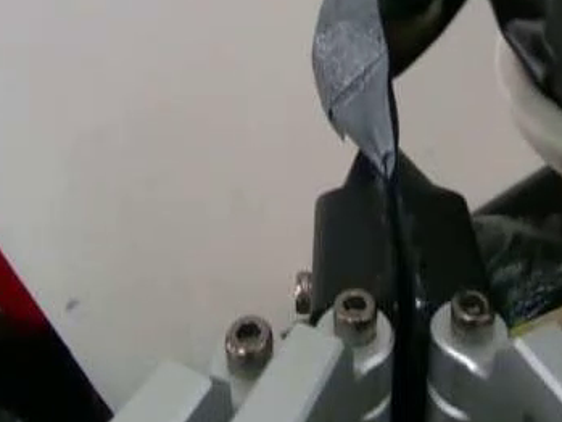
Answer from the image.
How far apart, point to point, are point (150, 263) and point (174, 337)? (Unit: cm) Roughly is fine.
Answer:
7 cm.
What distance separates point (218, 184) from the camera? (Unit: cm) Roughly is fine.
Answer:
53 cm.
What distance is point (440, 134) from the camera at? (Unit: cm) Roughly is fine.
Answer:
50 cm.
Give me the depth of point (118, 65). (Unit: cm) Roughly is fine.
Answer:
50 cm.
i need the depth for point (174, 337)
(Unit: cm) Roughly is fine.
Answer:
60 cm.
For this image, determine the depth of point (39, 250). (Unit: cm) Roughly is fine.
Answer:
57 cm.
